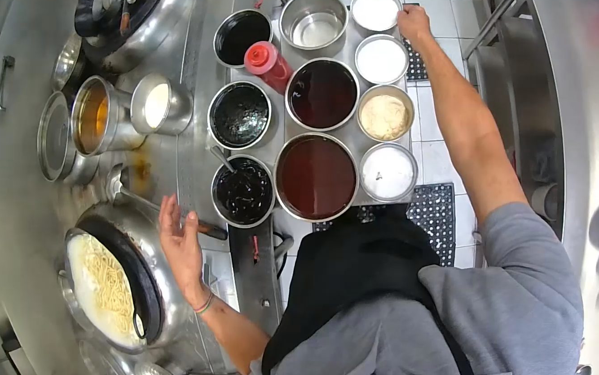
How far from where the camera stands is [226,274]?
696mm

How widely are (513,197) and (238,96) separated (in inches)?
22.22

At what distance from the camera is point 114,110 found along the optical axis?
0.610 meters

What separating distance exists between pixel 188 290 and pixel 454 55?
1.559m

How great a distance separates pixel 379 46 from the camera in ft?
2.356

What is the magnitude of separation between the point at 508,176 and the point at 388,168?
30.2cm

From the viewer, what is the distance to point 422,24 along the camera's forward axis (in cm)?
43.6

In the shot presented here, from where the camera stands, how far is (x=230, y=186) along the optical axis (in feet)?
2.013

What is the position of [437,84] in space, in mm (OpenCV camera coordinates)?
(235, -174, 409)

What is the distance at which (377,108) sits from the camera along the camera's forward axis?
597mm

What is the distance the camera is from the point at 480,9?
1.071m

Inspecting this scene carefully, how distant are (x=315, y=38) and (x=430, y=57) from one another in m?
0.310

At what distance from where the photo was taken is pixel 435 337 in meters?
0.197

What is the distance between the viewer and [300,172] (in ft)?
4.404

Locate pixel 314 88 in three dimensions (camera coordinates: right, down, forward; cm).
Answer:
(7.5, -53.5, 144.6)

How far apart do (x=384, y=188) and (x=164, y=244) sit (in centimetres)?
44.1

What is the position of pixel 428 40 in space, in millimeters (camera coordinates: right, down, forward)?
(236, -270, 422)
